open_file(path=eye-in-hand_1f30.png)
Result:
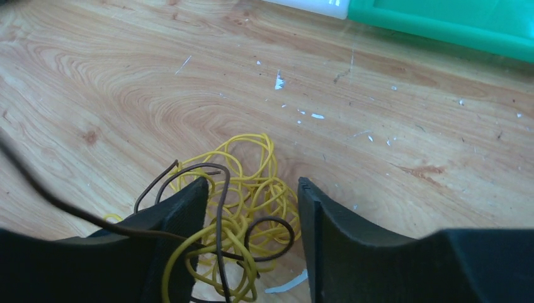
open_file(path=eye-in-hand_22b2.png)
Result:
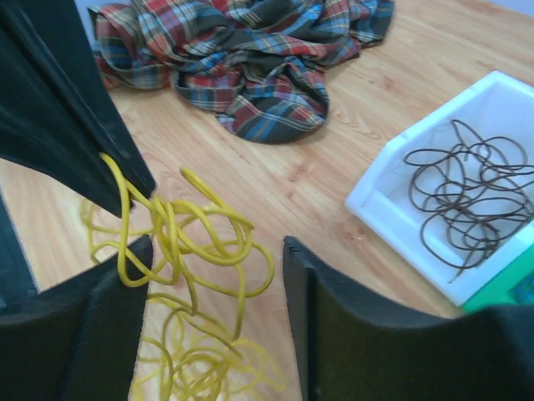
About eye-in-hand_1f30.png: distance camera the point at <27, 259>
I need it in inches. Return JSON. {"value_in": 1.6}
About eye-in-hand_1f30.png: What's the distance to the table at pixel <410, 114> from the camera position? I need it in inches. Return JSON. {"value_in": 6.8}
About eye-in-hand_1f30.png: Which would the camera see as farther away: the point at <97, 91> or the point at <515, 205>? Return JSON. {"value": "point at <97, 91>"}
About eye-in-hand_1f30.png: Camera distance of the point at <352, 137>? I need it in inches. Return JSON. {"value_in": 7.0}
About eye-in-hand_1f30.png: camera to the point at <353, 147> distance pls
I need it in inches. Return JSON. {"value_in": 6.9}
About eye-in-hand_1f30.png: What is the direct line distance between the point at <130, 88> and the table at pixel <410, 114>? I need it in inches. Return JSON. {"value_in": 9.2}
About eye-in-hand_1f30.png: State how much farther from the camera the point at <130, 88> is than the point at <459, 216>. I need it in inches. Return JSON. {"value_in": 4.0}
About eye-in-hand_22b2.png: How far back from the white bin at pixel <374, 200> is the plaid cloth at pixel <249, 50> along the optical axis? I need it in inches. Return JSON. {"value_in": 3.8}
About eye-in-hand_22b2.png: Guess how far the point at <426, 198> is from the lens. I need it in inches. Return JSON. {"value_in": 14.2}
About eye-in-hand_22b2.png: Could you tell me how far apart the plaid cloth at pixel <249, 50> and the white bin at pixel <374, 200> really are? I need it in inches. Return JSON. {"value_in": 9.0}
